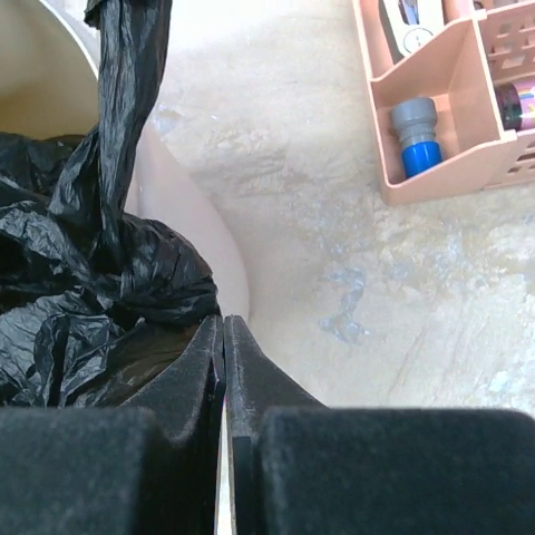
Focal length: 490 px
Cutting the print down the middle and keeping only the right piece, would you still have most of the bag at (33, 318)?
no
With the least rotation, the arm should get the trash bin at (11, 83) off the edge of the image. Should the camera yaw right or left?
right
